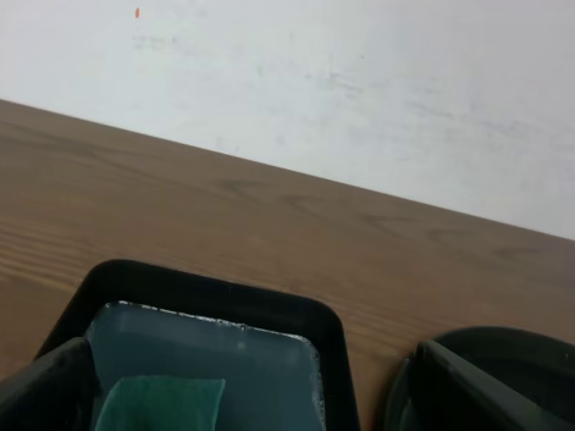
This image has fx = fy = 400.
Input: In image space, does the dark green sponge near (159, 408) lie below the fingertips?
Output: yes
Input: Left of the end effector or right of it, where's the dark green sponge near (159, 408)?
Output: left
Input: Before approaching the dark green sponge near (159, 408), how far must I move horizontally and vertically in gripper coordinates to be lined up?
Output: left: 5.2 cm, then down: 11.9 cm
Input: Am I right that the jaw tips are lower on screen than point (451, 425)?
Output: no
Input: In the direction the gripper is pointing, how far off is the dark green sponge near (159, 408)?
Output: 8.1 cm
